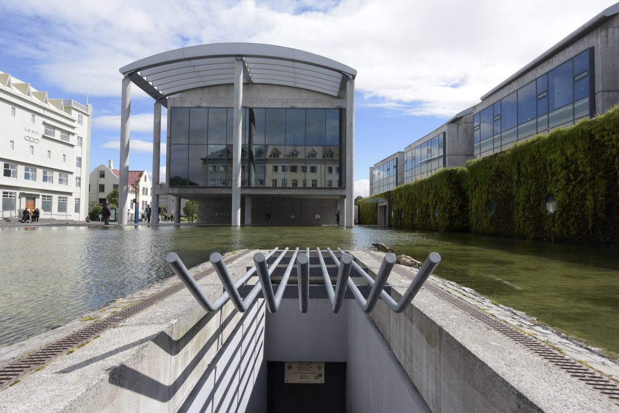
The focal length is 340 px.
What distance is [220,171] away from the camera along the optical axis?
91.2 ft

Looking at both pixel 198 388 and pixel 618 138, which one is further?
pixel 618 138

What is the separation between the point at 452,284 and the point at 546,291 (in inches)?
44.0

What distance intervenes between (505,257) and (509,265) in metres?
1.36

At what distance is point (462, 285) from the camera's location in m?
4.68

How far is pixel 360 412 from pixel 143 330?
164 inches

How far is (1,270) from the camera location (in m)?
5.88

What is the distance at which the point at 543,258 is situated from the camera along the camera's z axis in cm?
752

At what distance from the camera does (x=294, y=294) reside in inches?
190

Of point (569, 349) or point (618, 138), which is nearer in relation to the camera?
point (569, 349)

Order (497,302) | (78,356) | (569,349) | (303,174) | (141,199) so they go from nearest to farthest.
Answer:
1. (78,356)
2. (569,349)
3. (497,302)
4. (303,174)
5. (141,199)

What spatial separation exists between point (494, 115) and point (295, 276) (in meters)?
24.4

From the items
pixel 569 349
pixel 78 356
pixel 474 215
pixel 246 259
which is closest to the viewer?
pixel 78 356

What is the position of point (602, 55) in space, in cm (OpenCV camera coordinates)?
(1336, -691, 1559)

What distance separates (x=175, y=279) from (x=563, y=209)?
12.1 meters

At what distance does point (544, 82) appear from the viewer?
1919 centimetres

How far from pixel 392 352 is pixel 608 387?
1.93 meters

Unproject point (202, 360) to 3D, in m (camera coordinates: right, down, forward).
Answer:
(-0.97, 1.40, 3.11)

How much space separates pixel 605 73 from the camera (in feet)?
51.0

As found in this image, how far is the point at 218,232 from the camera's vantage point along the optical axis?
17.9 meters

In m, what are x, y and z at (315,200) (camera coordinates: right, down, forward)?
(0.56, -0.65, 34.25)

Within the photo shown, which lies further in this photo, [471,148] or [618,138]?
[471,148]

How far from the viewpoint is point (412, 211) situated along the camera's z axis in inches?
1050
